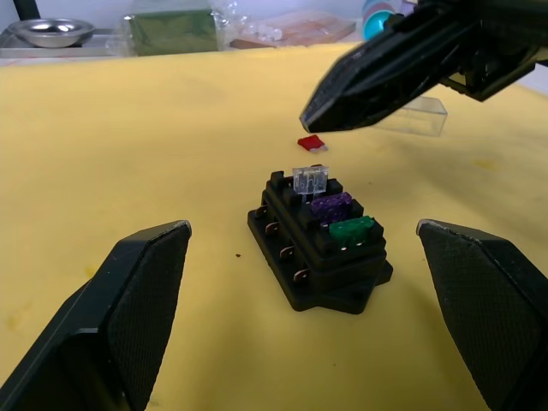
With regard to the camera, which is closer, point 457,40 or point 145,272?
point 145,272

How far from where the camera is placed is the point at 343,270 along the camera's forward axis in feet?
0.470

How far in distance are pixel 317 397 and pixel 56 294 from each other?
11.8 centimetres

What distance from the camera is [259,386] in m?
0.120

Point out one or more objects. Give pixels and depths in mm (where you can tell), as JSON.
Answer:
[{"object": "green fuse", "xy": [353, 228], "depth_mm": 142}, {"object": "purple fuse", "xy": [331, 205], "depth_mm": 153}, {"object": "pale grey fuse", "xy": [310, 181], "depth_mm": 165}, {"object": "clear cover", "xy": [419, 116]}, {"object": "black fuse box", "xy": [321, 258], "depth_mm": 140}, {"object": "red fuse", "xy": [310, 144], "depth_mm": 264}]

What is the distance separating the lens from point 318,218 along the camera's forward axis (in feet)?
0.494

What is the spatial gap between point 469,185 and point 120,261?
24.1 centimetres

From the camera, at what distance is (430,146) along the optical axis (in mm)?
278

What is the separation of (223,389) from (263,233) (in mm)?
78

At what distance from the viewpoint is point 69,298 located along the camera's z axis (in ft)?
0.204

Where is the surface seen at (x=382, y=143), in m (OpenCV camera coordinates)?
(0.095, -0.048, 0.277)

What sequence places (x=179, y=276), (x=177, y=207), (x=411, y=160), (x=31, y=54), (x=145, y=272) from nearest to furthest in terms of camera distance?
(x=145, y=272) → (x=179, y=276) → (x=177, y=207) → (x=411, y=160) → (x=31, y=54)

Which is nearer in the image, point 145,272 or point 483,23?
point 145,272

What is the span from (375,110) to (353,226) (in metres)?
0.051

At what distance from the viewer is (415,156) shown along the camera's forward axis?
0.263m

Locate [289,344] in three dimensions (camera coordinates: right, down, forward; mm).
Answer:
(9, 57, 134)

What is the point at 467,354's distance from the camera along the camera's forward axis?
7.7 cm

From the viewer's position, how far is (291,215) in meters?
0.161
